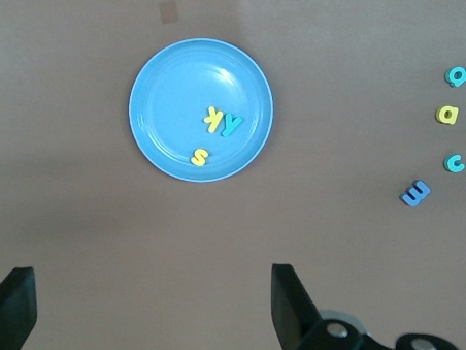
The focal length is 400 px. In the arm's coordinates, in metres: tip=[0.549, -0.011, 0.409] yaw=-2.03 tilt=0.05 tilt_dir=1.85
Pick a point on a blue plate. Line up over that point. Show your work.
Blue plate: at (196, 75)
Spot straight below the gripper: (184, 131)
Offset right in the picture ≈ 0.018 m
Offset up in the picture ≈ 0.078 m
Picture right, in the arm's axes = (cos(yaw), sin(yaw)) = (cos(-2.03), sin(-2.03)) = (-0.443, -0.896)
Picture up, in the arm's axes = (-sin(yaw), cos(yaw)) = (0.896, -0.443)
Move = offset right × picture right + offset up × picture up = 0.018 × (-0.443, -0.896) + 0.078 × (0.896, -0.443) = (0.062, -0.051) m
Goal = tip + move = (0.549, -0.011) + (0.062, -0.051) = (0.611, -0.062) m
Distance to move = √(0.062² + (-0.051)²) = 0.080 m
Already lined up (within 0.02 m)? 0.080 ≥ 0.02, so no
